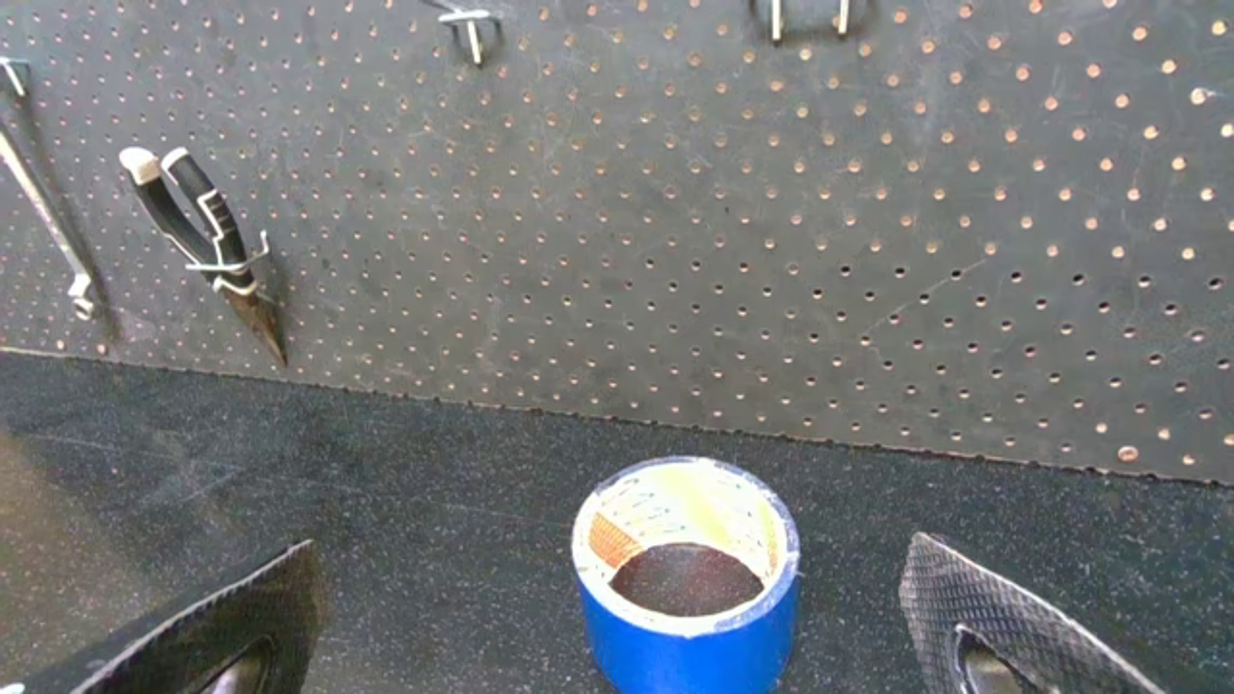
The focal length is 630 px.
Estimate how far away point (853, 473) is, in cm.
34.3
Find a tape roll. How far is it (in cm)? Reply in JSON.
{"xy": [683, 500], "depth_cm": 29.2}
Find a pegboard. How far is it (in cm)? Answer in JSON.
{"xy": [868, 238], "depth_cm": 31.5}
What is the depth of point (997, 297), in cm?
30.8
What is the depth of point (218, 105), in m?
0.400
